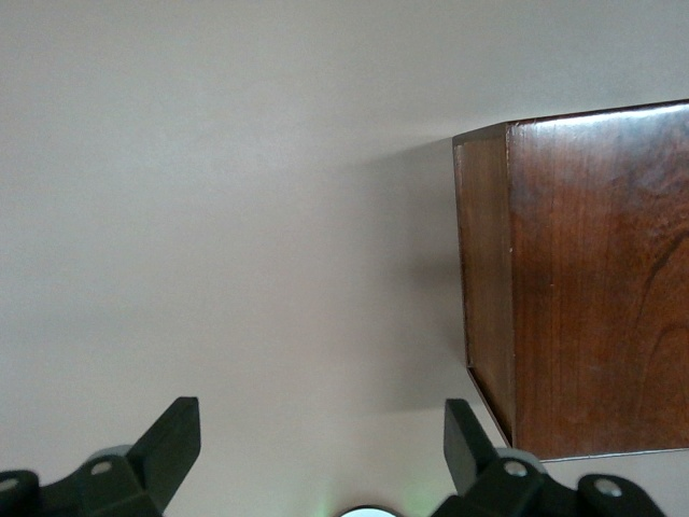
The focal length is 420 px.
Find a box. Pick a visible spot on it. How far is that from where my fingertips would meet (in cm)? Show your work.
Where the fingertips would meet: pixel (321, 421), depth ≈ 16.4 cm
Box: pixel (582, 281), depth ≈ 38.6 cm
Forward = object depth − fingertip depth = 38.6 − 16.4 = 22.2 cm
Right of the fingertips ≈ 22.9 cm
Down from the fingertips ≈ -4.5 cm
Total distance = √(forward² + right² + down²) = √(22.2² + 22.9² + (-4.5)²) = 32.2 cm
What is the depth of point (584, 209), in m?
0.371
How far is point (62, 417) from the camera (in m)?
0.679
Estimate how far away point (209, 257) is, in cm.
61.3
